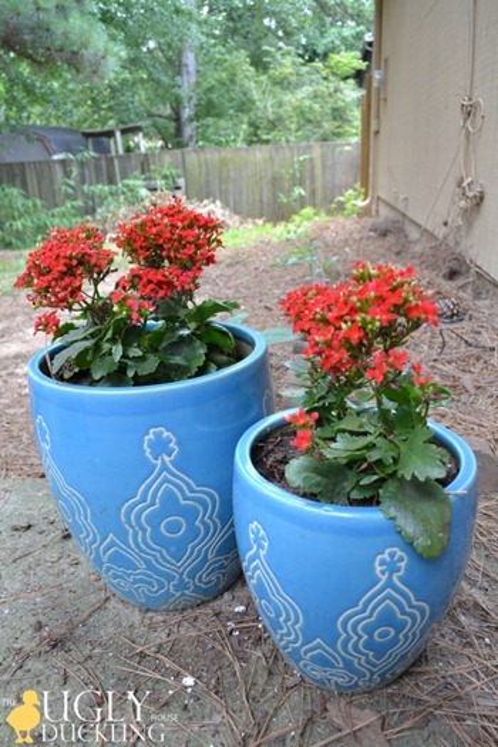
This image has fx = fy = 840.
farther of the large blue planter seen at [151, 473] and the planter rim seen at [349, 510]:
the large blue planter
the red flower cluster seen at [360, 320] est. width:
113 mm
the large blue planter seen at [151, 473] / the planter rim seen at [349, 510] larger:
the large blue planter
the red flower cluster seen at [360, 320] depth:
669 mm
